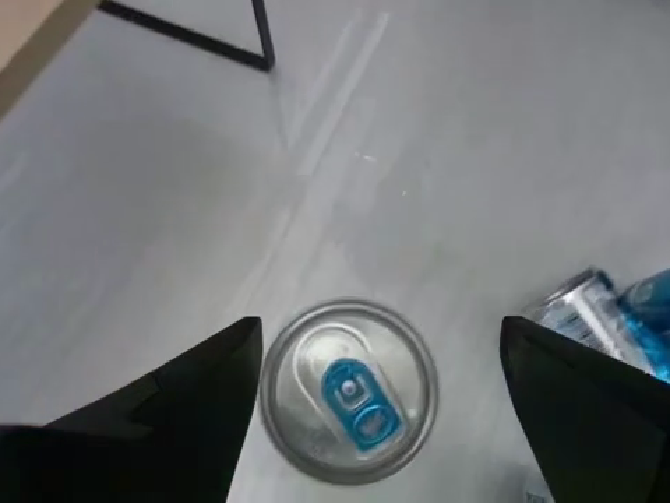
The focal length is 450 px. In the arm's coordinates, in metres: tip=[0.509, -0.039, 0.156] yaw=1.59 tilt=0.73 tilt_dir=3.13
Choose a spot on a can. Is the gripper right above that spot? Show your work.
Can: at (349, 377)
Spot straight below the gripper: (369, 352)
Error right in the picture ~ -0.006 m
Error up in the picture ~ -0.007 m
Picture right, in the arm's axes = (cos(yaw), sin(yaw)) = (cos(1.59), sin(1.59)) = (-0.019, 1.000)
Picture up, in the arm's axes = (-sin(yaw), cos(yaw)) = (-1.000, -0.019)
Move = error right * picture right + error up * picture up = -0.006 * (-0.019, 1.000) + (-0.007) * (-1.000, -0.019) = (0.007, -0.006) m
Goal = tip + move = (0.509, -0.039) + (0.007, -0.006) = (0.516, -0.045) m
Length of the move = sqrt(0.007**2 + (-0.006)**2) = 0.009 m
Lined up (within 0.02 m)? 0.009 < 0.02, so yes
